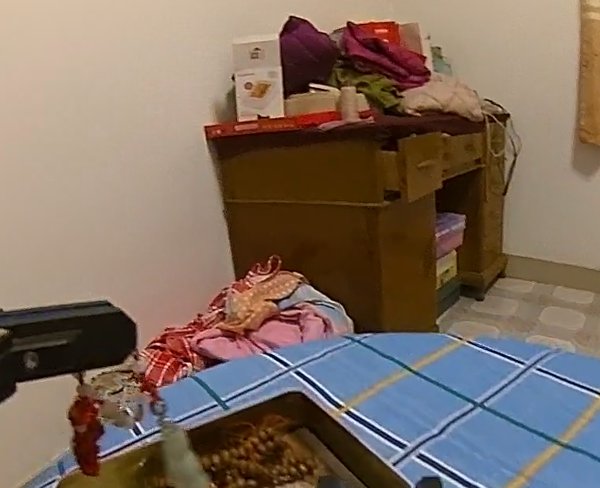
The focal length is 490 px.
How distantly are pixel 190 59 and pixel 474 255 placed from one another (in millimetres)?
1352

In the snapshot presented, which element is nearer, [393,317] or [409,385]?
[409,385]

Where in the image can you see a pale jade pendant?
[185,466]

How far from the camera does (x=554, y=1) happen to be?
1.738 meters

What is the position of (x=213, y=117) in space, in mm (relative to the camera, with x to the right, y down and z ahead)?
(-278, -410, 1510)

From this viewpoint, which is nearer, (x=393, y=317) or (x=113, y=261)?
(x=113, y=261)

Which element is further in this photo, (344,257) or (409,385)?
(344,257)

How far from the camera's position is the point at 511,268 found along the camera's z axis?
220.9 centimetres

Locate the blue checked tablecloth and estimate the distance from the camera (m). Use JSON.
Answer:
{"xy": [547, 428], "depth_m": 0.317}

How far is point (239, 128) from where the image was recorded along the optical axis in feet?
4.604

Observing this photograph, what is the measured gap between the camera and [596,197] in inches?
73.93

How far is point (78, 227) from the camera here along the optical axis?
3.890 ft

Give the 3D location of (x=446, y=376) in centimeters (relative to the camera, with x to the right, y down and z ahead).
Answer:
(13.0, 11.6, 40.9)

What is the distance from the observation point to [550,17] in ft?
5.822

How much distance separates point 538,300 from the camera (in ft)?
6.372

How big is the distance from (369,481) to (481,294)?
6.145ft

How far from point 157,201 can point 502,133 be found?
1459mm

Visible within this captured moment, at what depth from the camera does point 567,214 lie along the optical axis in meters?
1.983

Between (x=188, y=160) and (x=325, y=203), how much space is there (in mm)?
447
